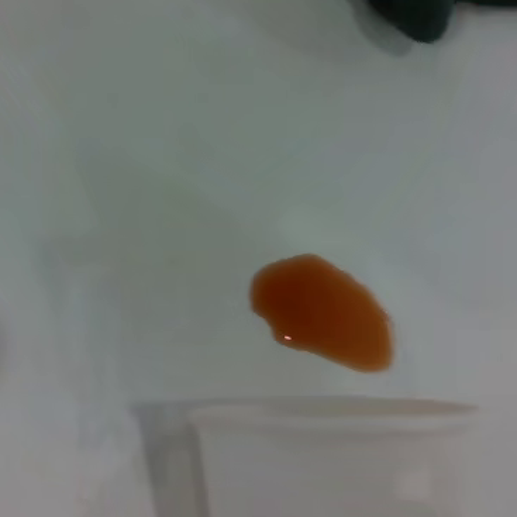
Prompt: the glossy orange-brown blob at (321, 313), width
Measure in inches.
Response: 1.1

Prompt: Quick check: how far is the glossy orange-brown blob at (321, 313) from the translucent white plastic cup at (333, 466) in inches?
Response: 1.8

